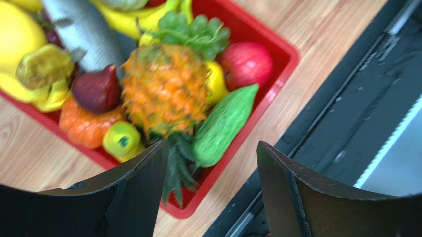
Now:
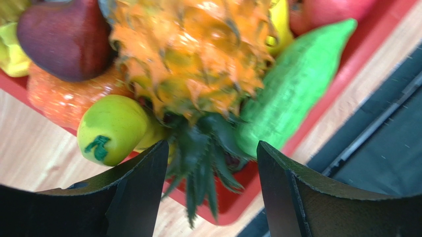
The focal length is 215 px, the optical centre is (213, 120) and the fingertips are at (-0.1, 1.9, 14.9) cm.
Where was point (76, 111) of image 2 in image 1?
[89, 132]
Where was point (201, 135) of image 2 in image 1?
[171, 146]
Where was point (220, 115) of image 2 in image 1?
[181, 133]
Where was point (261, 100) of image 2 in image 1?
[206, 128]
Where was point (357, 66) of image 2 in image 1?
[262, 110]
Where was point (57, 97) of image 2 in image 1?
[79, 123]
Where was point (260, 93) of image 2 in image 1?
[205, 123]
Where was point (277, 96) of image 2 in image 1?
[215, 125]
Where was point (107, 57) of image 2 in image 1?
[117, 102]
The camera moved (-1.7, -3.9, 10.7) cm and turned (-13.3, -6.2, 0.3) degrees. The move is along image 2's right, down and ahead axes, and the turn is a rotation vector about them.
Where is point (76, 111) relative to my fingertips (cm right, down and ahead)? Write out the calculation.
Match in image 1: (89, 132)
Lens distortion: small
With the camera's turn undone = (89, 132) rotated by (13.3, 6.2, -0.3) degrees = (117, 83)
Parallax in x = 117 − 76 = 41 px
Pixels from centre = 117 − 213 = -96 px
Depth = (focal length × move right − pixels from centre × move ahead) ÷ parallax = (215 × (-1.7) − (-96) × 10.7) ÷ 41 = (-365.5 − (-1027.2)) ÷ 41 = 661.7 ÷ 41 = 16.1 cm
Right of the camera ≈ -10.4 cm
Down from the camera ≈ -0.7 cm
From the fingertips = (right, down, depth) − fingertips = (-10.4, -0.7, 16.1) − (-0.1, 1.9, 14.9) = (-10.3, -2.6, 1.2) cm
Is that point where the fingertips would close? no
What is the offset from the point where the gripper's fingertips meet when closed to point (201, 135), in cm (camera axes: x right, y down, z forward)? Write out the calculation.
Match in image 1: (171, 146)
Lens distortion: small
With the camera's turn undone = (171, 146) rotated by (13.3, 6.2, -0.3) degrees = (195, 96)
Parallax in y = 96 − 135 = -39 px
Pixels from centre = 96 − 120 = -24 px
Depth = (focal length × move down − pixels from centre × move ahead) ÷ parallax = (215 × (-3.9) − (-24) × 10.7) ÷ (-39) = (-838.5 − (-256.8)) ÷ (-39) = -581.7 ÷ (-39) = 14.9 cm
Right of the camera = (x − centre x) × depth ÷ focal length = (201 − 213) × 14.9 ÷ 215 = -0.8 cm
Down from the camera = (y − centre y) × depth ÷ focal length = (135 − 120) × 14.9 ÷ 215 = 1.0 cm
From the fingertips = (right, down, depth) − fingertips = (-0.8, 1.0, 14.9) − (-0.1, 1.9, 14.9) = (-0.7, -0.9, 0.0) cm
Is that point where the fingertips would close? maybe
